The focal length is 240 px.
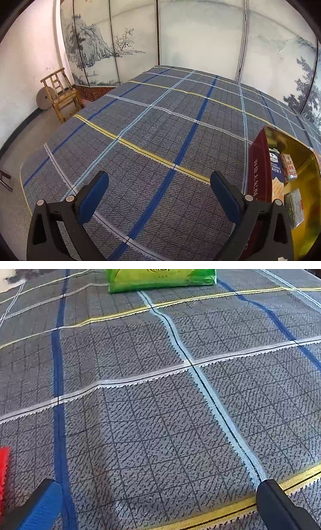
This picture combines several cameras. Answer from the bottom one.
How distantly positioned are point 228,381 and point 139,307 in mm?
141

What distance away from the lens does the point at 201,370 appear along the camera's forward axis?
6.96 inches

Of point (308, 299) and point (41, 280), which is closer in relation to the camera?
point (308, 299)

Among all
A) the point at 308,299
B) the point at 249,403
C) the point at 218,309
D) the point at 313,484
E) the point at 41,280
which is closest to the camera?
the point at 313,484

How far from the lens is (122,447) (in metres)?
0.138

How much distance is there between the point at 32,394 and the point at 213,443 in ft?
0.477

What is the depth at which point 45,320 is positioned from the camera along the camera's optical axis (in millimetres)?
267

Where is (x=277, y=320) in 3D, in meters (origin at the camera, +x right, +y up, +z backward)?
(0.119, 0.082, -0.218)

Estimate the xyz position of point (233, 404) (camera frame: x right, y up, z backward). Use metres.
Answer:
(0.048, -0.003, -0.153)

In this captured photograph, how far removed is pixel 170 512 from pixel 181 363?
4.40 inches

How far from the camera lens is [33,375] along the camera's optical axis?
0.195 m

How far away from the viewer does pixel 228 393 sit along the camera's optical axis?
0.160 meters

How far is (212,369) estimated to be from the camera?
0.176 m

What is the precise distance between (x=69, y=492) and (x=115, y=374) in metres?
0.094

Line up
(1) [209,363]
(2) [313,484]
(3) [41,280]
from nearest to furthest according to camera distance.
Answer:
(2) [313,484], (1) [209,363], (3) [41,280]

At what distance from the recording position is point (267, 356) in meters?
0.183

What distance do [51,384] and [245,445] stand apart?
0.152 m

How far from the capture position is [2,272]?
1.596 ft

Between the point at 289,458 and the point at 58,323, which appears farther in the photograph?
the point at 58,323

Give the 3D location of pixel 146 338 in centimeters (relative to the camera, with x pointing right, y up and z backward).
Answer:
(-1.2, 5.4, -20.9)

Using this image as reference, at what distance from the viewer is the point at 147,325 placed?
22.3cm

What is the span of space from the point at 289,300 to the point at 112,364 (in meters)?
0.226
